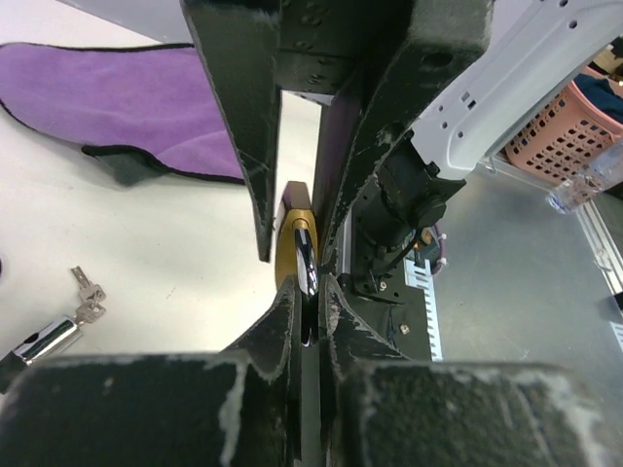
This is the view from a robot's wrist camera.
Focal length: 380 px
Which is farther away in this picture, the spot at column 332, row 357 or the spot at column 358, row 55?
spot at column 358, row 55
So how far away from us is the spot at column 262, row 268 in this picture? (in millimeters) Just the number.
411
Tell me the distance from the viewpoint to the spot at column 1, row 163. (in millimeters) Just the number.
362
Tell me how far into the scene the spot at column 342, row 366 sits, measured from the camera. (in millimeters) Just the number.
65
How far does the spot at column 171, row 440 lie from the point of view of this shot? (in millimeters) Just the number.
30
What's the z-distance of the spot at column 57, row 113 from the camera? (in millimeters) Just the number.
396
